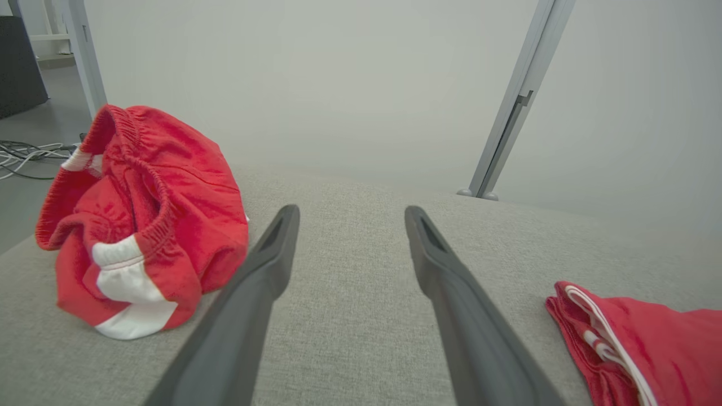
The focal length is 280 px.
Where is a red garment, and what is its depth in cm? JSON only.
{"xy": [161, 182], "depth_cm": 19.1}
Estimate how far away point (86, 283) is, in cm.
16.7
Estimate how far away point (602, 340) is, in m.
0.19
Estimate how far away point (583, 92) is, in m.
0.59
